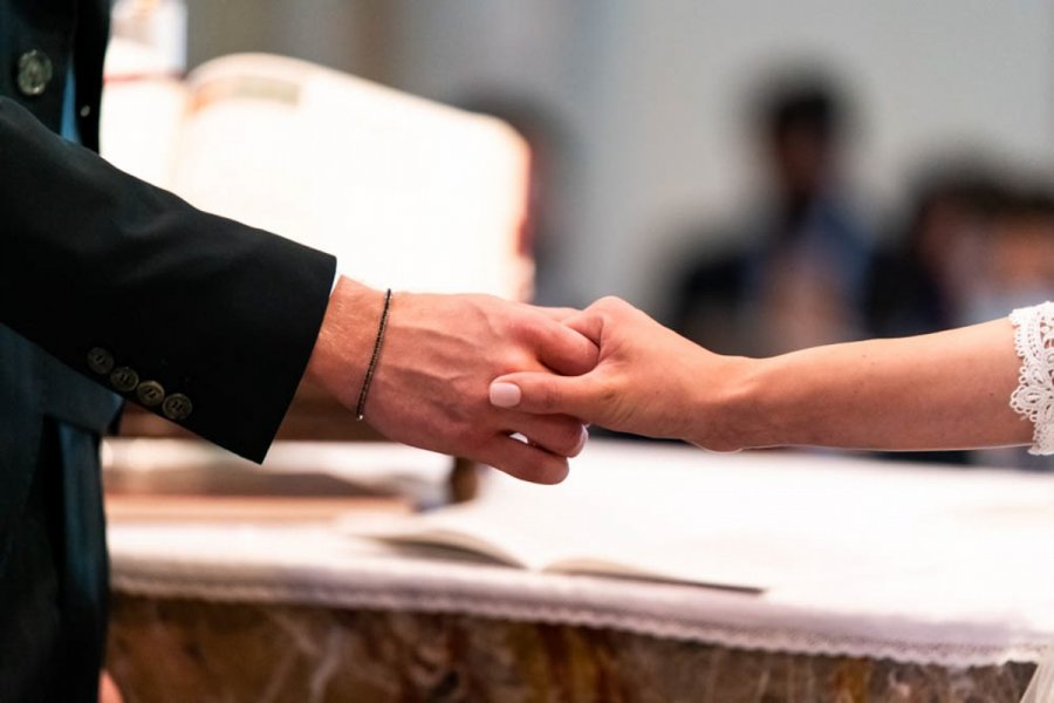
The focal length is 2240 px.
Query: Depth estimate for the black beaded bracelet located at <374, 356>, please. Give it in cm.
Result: 121.2 centimetres
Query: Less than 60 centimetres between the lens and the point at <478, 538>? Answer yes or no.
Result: no
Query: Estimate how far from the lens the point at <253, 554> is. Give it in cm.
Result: 131.6 centimetres
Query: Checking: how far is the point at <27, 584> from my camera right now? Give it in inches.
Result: 46.9 inches
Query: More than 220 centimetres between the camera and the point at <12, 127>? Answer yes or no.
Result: no
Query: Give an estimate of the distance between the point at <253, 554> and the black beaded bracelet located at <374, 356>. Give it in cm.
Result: 17.4 centimetres
